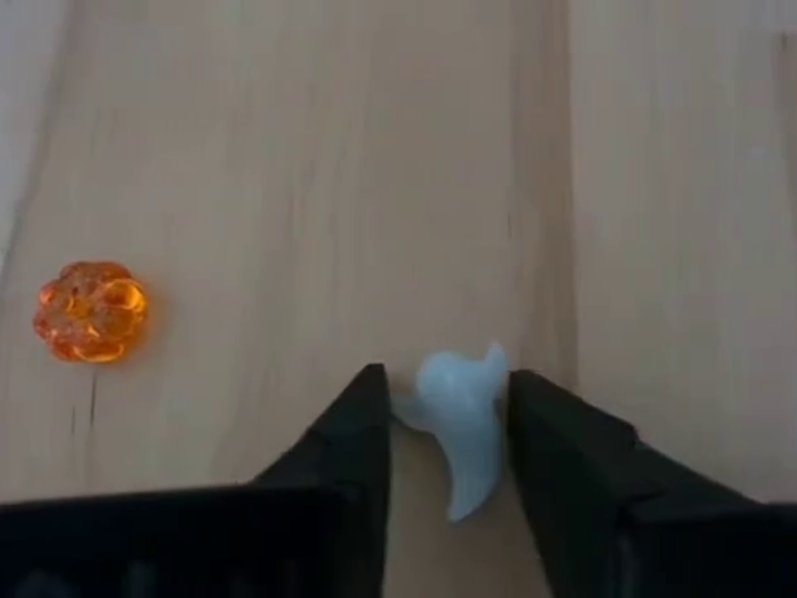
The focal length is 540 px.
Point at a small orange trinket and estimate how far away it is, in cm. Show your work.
Location: (88, 318)
Endpoints: (37, 311), (146, 311)
Apparent span = 146 − 37 = 109 px
Physical span ≈ 2.4 cm
Distance from the camera = focal length × physical span ÷ apparent span = 540 × 2.4 ÷ 109 = 11.9 cm
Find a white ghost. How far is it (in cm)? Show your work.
Location: (450, 409)
Endpoints: (434, 355), (498, 479)
Apparent span = √((498 − 434)² + (479 − 355)²) = 140 px
Physical span ≈ 2.7 cm
Distance from the camera = focal length × physical span ÷ apparent span = 540 × 2.7 ÷ 140 = 10.4 cm
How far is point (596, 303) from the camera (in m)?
0.11
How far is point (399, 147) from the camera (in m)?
0.12
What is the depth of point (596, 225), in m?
0.11
